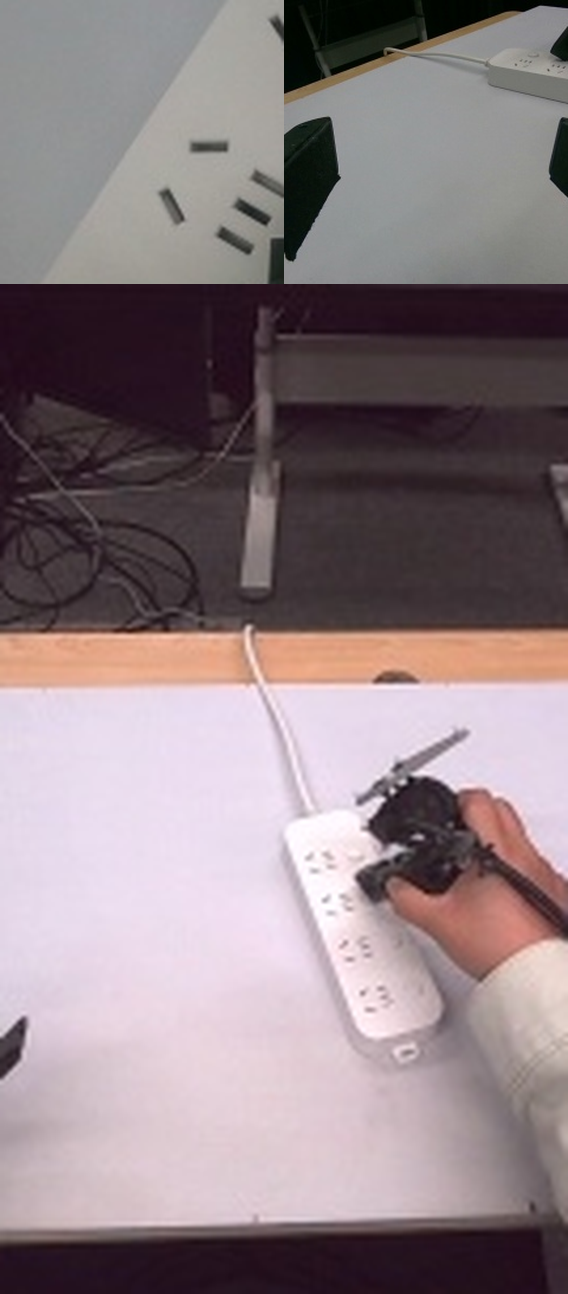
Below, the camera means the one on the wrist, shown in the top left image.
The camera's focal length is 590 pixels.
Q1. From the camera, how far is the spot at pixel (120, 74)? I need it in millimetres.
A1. Approximately 161 mm

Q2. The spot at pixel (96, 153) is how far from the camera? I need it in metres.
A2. Approximately 0.157 m

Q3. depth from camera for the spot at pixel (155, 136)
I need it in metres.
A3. Approximately 0.120 m

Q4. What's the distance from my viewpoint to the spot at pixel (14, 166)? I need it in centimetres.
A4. Approximately 16.2 cm

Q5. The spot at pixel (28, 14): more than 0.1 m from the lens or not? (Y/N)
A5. Y

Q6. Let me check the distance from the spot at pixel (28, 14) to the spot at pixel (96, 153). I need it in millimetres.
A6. Approximately 45 mm

